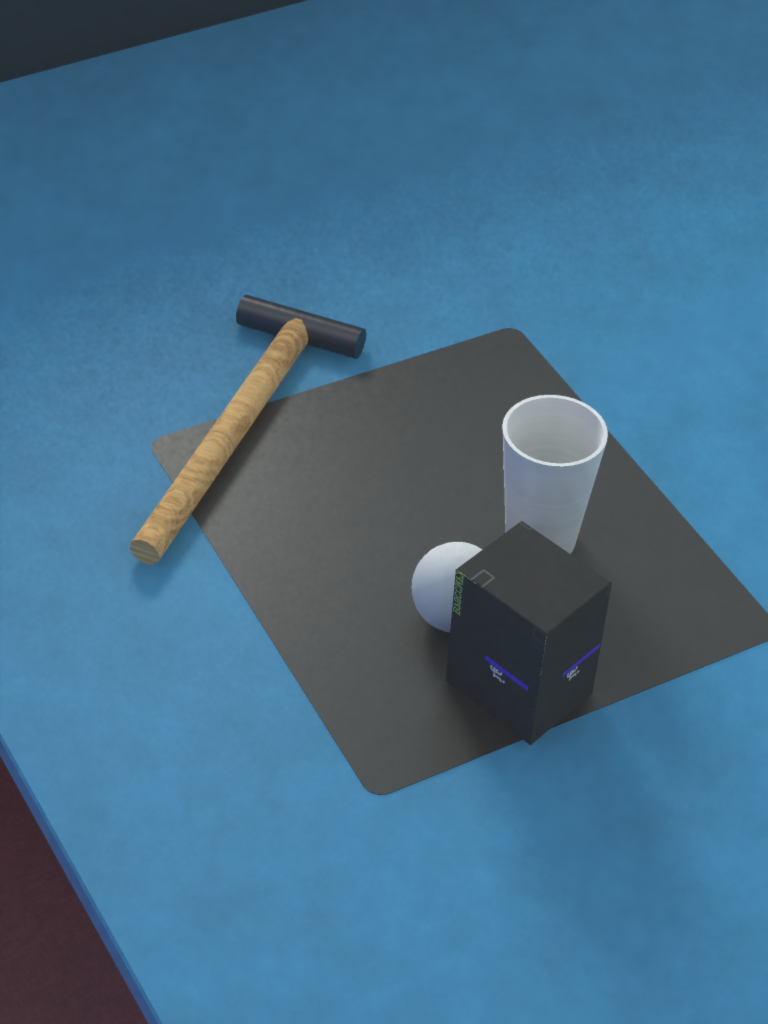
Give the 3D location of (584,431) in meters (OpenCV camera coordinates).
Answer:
(0.150, -0.060, 1.440)

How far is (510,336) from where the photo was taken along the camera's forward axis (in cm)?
166.3

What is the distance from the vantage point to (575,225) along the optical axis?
1.781 m

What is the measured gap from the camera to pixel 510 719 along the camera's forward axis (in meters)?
1.348

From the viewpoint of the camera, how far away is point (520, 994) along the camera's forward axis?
3.965 feet

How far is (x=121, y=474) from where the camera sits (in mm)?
1526

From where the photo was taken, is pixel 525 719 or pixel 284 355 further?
pixel 284 355

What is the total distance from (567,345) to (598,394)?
0.066 meters

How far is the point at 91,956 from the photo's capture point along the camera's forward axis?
219.1 cm

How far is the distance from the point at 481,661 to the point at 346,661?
0.112 m

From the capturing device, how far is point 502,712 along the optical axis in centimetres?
135.1

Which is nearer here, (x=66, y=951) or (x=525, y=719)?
(x=525, y=719)

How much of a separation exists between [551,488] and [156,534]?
0.299 metres

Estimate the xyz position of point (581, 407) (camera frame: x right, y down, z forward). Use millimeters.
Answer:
(147, -78, 1432)

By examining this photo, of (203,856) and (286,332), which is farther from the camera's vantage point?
(286,332)

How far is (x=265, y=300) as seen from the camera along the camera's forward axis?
1.648 meters

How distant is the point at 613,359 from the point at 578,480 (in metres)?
0.274
